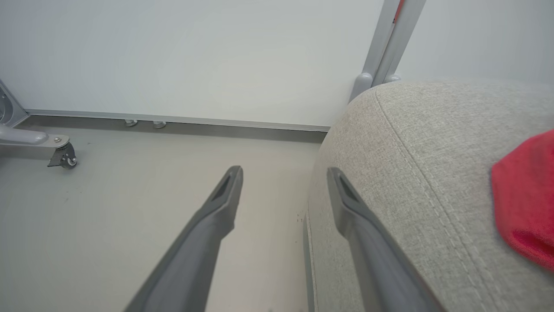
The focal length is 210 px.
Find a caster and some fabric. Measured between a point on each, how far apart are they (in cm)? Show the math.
Caster: at (64, 158), depth ≈ 51.3 cm
Fabric: at (420, 137), depth ≈ 17.0 cm
Difference across the image ≈ 64.7 cm
Depth difference = 51.3 − 17.0 = 34.3 cm
Distance = √(difference across the image² + depth difference²) = √(64.7² + 34.3²) = 73.2 cm
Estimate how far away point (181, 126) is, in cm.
69.3
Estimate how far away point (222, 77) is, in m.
0.515
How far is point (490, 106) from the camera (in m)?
0.176
